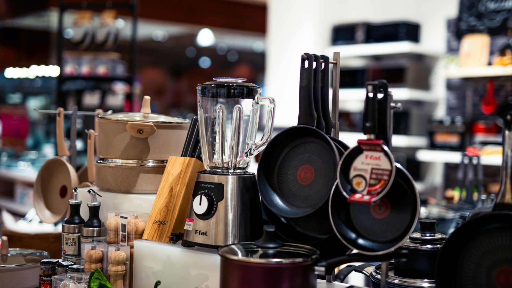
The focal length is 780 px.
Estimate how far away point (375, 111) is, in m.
1.57
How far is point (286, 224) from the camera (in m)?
1.75
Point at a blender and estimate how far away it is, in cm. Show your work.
Location: (228, 164)
Endpoints: (217, 247), (237, 78)
Size in the image = sqrt((237 - 217)^2 + (247 - 78)^2) = 170 px
Real size ≈ 39.1 cm
Depth = focal length * real size / size in the image = 780 * 39.1 / 170 = 179.4 cm
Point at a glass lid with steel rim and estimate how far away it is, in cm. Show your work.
Location: (268, 250)
Endpoints: (218, 248), (319, 251)
Size in the image = sqrt((319 - 218)^2 + (251 - 248)^2) = 101 px
Real size ≈ 20.3 cm
Depth = focal length * real size / size in the image = 780 * 20.3 / 101 = 156.8 cm
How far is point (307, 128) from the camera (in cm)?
170.7
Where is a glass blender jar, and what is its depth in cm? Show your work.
Location: (232, 123)
Endpoints: (229, 172), (234, 78)
Size in the image = sqrt((234 - 229)^2 + (172 - 78)^2) = 94 px
Real size ≈ 22.5 cm
Depth = focal length * real size / size in the image = 780 * 22.5 / 94 = 186.7 cm
